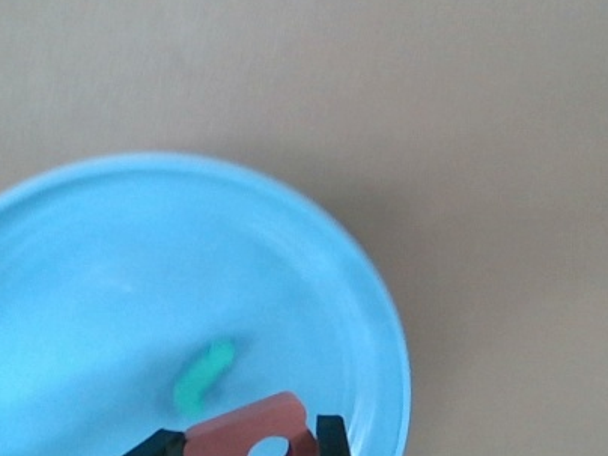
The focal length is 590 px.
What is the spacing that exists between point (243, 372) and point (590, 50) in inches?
8.09

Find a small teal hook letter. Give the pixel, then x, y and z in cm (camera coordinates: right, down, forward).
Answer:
[203,373], at (-4.0, 5.8, 23.1)

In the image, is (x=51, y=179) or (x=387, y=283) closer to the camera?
(x=51, y=179)

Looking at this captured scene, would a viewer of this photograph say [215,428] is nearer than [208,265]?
Yes

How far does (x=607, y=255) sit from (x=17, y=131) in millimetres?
261

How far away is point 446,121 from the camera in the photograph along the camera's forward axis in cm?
25.0

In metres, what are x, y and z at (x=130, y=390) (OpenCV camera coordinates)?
(-0.069, 0.065, 0.229)

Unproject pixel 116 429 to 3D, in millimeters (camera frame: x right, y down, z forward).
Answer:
(-75, 80, 229)

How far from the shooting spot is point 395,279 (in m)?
0.25

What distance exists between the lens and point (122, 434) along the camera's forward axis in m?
0.23

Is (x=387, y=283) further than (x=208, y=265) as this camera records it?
Yes

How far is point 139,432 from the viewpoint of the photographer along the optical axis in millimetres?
232

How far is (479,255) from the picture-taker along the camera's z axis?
26.2cm

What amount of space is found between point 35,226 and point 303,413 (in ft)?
0.40

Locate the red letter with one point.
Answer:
(258,449)

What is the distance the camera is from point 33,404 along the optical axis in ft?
0.73

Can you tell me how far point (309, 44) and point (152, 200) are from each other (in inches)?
3.44

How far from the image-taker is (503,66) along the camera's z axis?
252 millimetres

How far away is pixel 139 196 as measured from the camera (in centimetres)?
21.4
